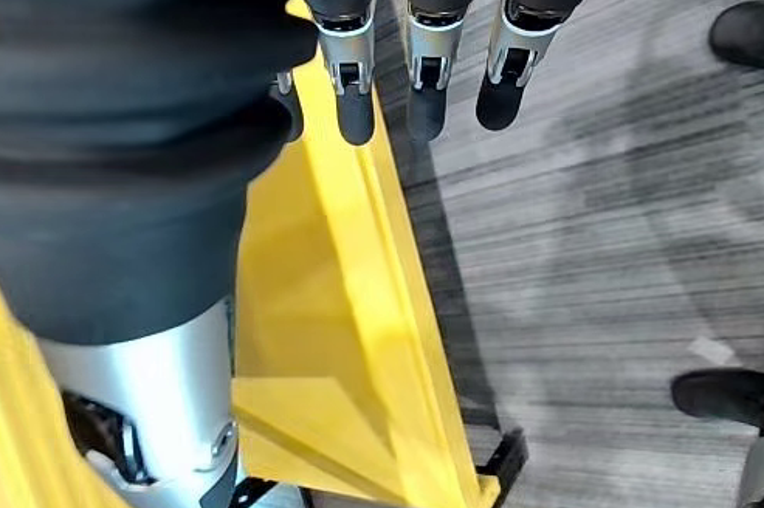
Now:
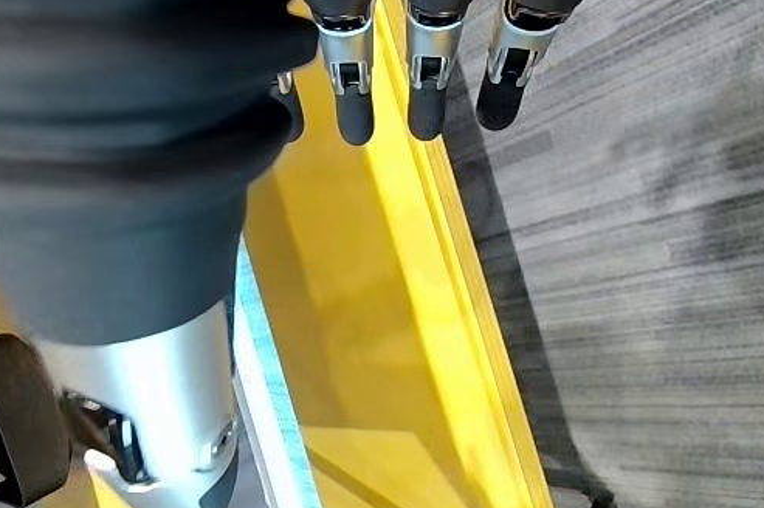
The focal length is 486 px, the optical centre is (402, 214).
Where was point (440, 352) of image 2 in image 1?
[362, 296]
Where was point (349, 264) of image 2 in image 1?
[267, 207]
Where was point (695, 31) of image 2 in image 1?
out of view
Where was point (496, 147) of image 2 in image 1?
hidden
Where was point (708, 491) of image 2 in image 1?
[607, 420]
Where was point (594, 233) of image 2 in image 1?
[516, 180]
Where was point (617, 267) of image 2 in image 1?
[536, 213]
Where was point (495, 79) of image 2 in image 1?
on the gripper
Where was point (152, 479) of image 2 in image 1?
on the gripper
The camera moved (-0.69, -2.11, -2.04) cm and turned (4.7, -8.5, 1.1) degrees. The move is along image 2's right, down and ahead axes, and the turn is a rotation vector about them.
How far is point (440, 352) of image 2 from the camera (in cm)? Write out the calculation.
In image 1: (362, 296)
Lens distortion: small
Without the rotation = (362, 296) rotated by (-4.7, 8.5, -1.1) degrees = (436, 338)
Parallax in y = 338 - 352 = -14 px
Pixels from centre = 338 - 214 = 124 px
Depth = (focal length × move down - pixels from centre × move ahead) / parallax = (486 × (-2.11) - 124 × (-2.04)) / (-14) = (-1025.46 - (-252.96)) / (-14) = -772.5 / (-14) = 55.2 cm
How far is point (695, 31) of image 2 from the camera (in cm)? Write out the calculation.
In image 1: out of view, so can't triangulate
Estimated depth ≈ 52.9 cm
